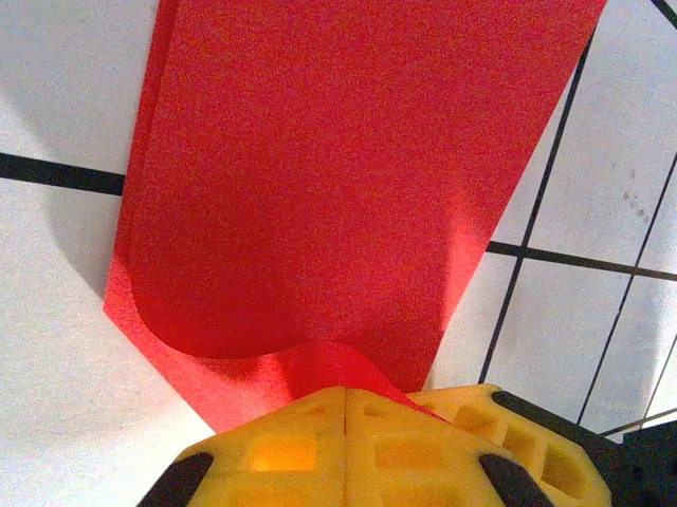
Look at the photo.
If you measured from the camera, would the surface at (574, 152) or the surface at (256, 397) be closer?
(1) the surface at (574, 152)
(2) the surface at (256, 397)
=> (2)
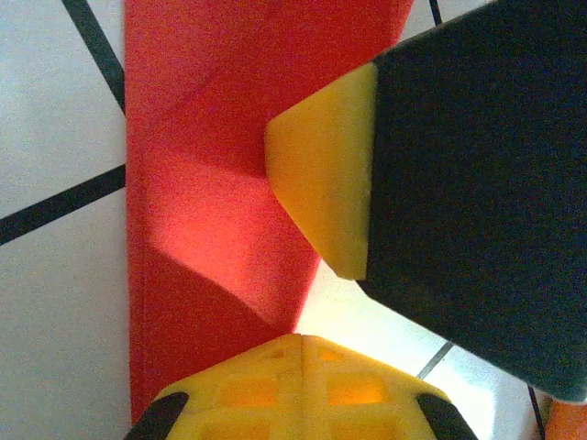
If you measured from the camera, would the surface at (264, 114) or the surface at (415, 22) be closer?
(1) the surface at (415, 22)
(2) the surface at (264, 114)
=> (2)
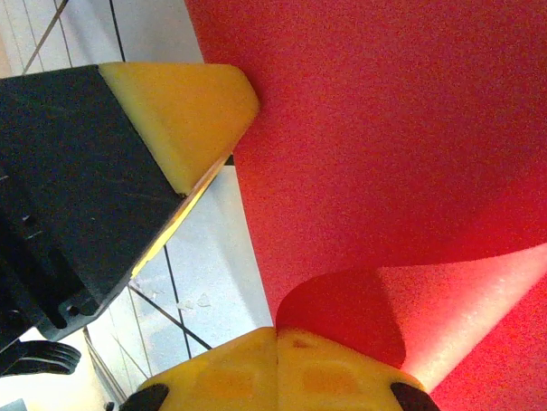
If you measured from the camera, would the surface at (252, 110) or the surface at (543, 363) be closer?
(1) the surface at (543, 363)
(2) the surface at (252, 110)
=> (1)
